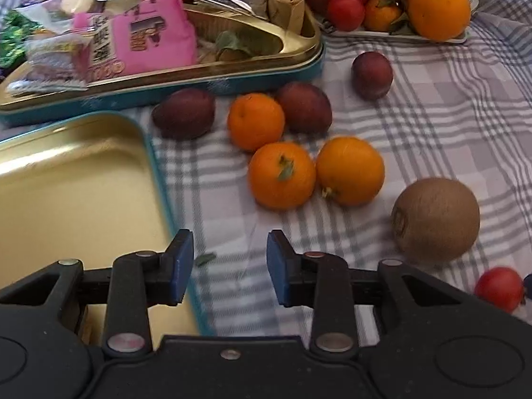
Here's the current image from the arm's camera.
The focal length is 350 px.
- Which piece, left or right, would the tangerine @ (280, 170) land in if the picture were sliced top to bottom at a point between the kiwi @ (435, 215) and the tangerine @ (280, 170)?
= left
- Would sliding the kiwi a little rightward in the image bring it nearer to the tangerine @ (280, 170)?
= no
